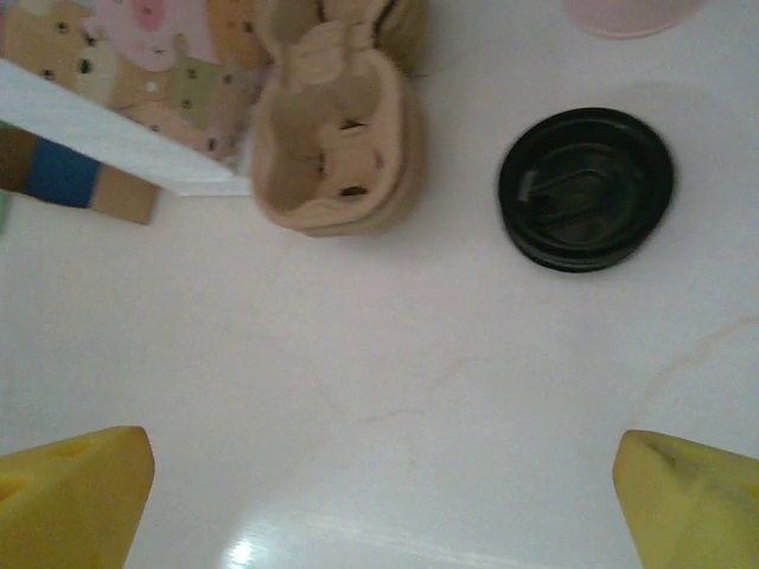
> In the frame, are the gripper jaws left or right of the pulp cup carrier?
Right.
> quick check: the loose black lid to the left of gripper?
No.
